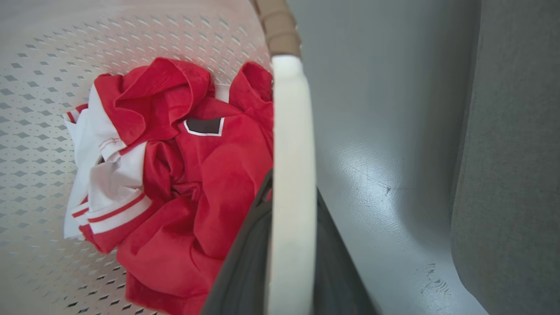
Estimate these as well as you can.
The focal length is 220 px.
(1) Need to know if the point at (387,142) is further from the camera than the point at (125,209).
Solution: yes
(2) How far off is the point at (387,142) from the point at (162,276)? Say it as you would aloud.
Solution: twenty-two centimetres
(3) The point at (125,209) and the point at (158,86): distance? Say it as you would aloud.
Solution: ten centimetres
